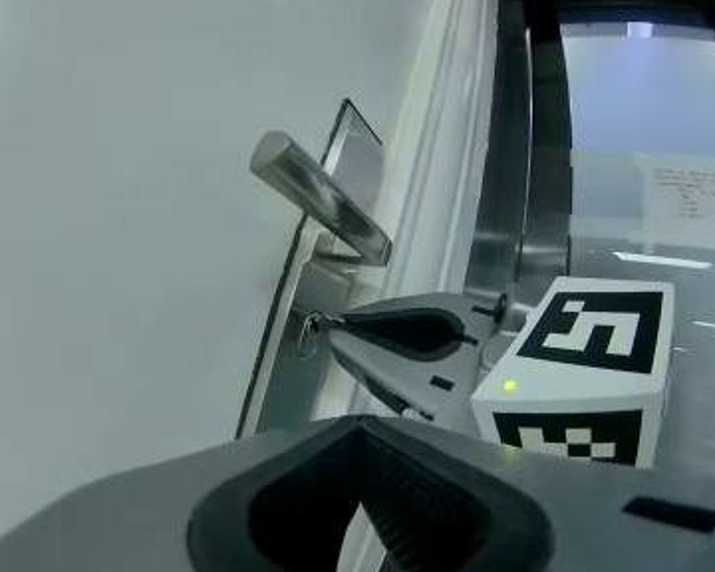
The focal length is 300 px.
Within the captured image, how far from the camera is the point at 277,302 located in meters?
0.212

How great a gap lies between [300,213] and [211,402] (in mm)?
147

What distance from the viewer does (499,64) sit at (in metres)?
0.625

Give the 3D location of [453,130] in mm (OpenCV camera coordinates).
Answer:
(126, -201, 352)

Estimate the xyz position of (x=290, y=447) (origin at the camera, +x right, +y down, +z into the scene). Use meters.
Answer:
(-0.020, 0.049, 0.083)

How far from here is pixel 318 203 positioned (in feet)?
0.488

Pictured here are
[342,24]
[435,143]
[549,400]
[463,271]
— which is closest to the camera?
[549,400]

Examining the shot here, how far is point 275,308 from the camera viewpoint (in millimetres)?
211

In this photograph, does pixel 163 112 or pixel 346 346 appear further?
pixel 346 346

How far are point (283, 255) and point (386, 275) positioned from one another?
0.107 metres

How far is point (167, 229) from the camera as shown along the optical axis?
14.1cm

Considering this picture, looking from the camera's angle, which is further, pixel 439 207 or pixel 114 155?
pixel 439 207

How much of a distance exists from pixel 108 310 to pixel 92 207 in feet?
0.165

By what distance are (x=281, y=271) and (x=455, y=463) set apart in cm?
17.1

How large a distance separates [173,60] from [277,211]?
0.373 ft

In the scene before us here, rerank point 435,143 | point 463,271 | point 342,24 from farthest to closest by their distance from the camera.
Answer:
point 463,271, point 435,143, point 342,24

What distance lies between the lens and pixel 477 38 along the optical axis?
40.4 centimetres

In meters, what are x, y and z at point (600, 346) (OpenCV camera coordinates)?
(0.083, 0.021, 0.086)

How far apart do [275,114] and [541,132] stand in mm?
747

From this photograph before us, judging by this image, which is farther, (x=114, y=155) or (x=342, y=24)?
(x=342, y=24)

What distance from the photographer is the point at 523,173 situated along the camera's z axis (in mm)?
572

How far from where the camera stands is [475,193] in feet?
1.762

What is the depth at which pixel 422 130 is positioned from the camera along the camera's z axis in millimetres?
308
